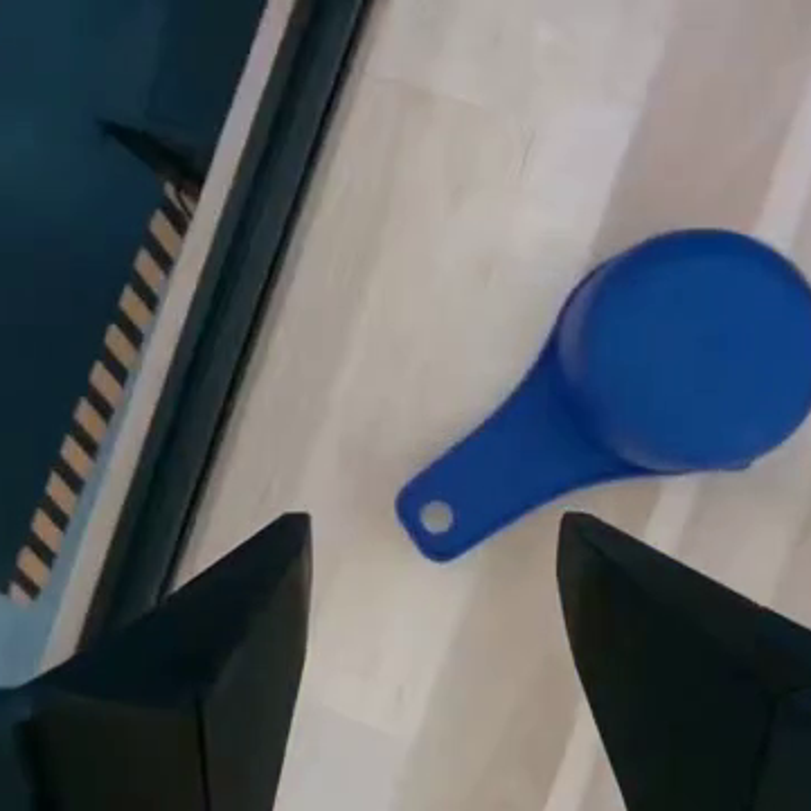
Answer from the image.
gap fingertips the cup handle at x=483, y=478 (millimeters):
143
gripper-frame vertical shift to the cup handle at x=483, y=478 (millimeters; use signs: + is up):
-51
